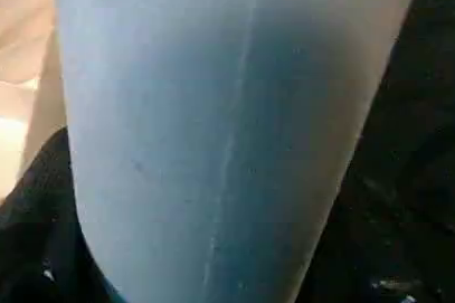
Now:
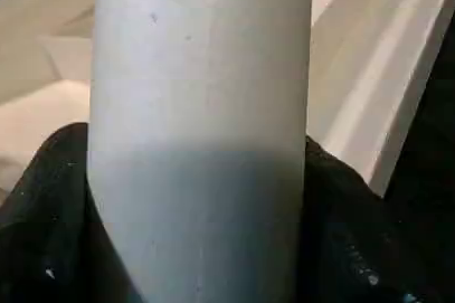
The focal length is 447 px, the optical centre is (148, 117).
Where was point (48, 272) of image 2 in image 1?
on the gripper
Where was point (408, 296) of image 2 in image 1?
on the gripper
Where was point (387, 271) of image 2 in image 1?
on the gripper
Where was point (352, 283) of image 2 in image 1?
on the gripper
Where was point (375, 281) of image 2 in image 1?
on the gripper
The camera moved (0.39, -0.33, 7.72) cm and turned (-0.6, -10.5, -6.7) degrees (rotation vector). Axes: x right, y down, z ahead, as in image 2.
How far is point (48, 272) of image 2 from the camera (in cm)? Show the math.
Same point in image 1: it moves with the camera, so can't triangulate
Depth by eye ≈ 6.2 cm
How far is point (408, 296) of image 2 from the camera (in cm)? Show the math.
Same point in image 1: it moves with the camera, so can't triangulate
Depth by eye ≈ 5.8 cm
